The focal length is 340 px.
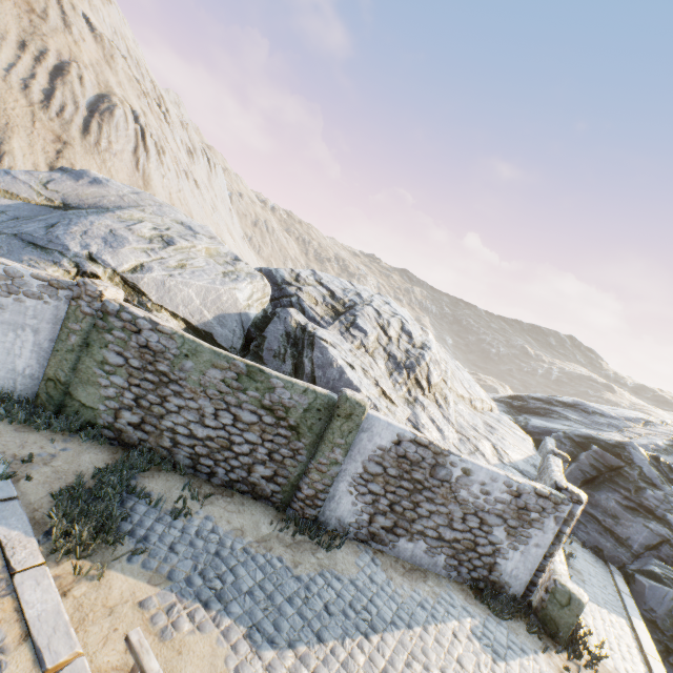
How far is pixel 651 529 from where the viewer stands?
13.0 metres

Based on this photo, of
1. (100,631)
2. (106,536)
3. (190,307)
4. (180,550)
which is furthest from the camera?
(190,307)

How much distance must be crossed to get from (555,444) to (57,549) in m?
21.1

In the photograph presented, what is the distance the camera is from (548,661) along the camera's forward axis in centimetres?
709

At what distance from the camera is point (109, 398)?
763 centimetres

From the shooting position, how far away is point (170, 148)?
40.9 m

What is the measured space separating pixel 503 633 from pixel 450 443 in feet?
18.7

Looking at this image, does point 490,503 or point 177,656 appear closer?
point 177,656

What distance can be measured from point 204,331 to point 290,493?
17.8 ft

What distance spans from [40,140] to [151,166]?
32.0 feet

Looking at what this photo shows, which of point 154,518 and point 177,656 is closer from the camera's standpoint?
point 177,656

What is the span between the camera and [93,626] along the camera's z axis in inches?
170

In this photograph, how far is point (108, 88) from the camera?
3272 cm

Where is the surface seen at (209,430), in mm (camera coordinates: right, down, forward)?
(-2924, 2172, 7766)

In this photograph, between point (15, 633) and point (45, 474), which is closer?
point (15, 633)

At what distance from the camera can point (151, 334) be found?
750 cm

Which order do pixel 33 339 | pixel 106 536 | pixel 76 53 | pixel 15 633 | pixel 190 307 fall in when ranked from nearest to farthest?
pixel 15 633 → pixel 106 536 → pixel 33 339 → pixel 190 307 → pixel 76 53

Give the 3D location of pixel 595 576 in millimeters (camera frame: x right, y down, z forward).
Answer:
(9117, 8452, 11836)

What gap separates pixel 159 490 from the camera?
275 inches

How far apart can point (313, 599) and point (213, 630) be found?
1884 mm

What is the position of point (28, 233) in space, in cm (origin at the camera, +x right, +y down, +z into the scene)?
(-806, -269, 881)

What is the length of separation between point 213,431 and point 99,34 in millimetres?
51720

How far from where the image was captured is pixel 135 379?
7594 millimetres
